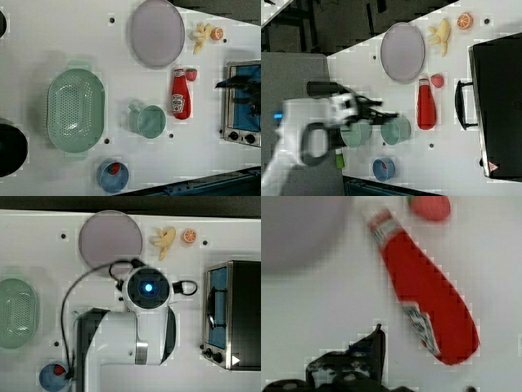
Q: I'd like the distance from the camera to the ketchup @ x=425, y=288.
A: 31.4 cm
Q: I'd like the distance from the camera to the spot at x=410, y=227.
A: 34.8 cm
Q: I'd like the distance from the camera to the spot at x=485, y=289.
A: 35.1 cm
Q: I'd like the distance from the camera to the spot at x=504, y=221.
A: 34.7 cm
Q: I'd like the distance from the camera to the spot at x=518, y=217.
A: 34.7 cm
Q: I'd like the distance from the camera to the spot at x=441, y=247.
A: 34.9 cm
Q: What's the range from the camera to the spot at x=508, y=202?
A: 34.5 cm
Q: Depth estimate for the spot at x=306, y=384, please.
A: 9.9 cm
